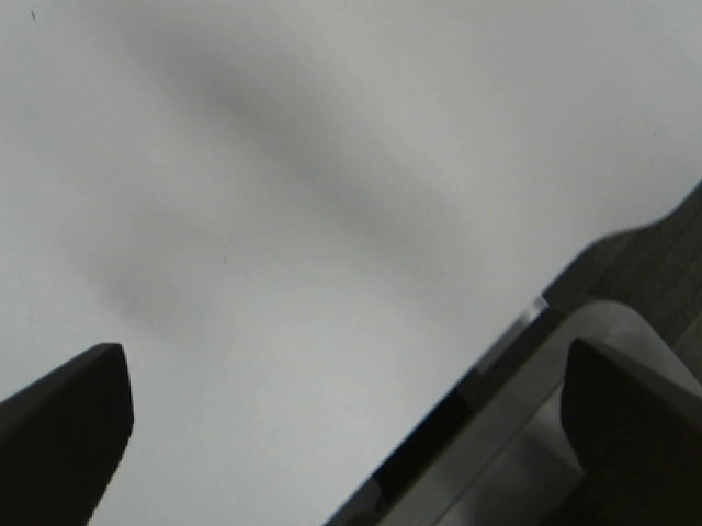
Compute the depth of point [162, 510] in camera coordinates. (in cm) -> 24.6
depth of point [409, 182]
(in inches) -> 10.7
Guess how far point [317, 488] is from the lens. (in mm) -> 261
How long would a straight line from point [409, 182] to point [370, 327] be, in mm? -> 75
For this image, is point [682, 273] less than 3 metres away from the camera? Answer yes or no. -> Yes.
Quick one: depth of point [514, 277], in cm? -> 28.6
